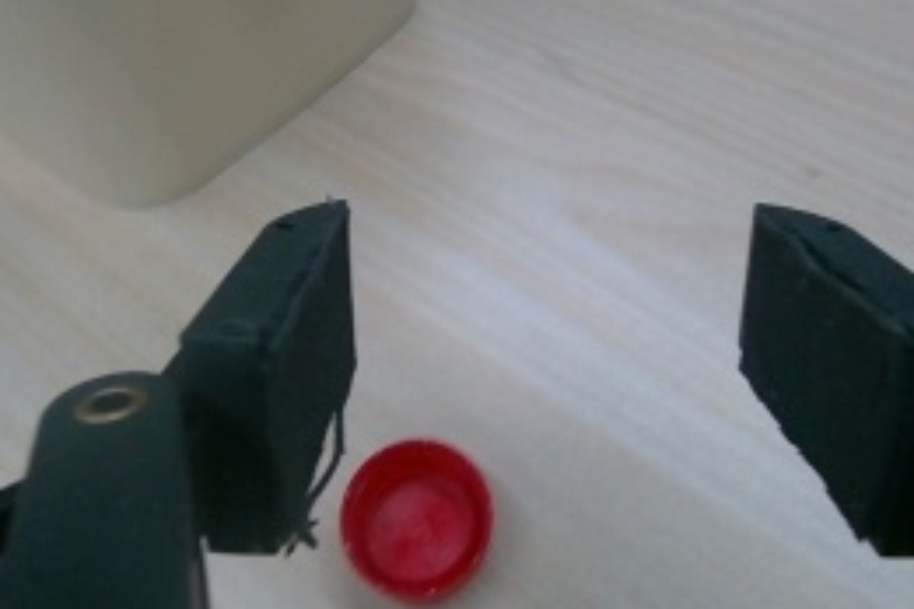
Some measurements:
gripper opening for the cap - 3 cm
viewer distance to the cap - 17 cm
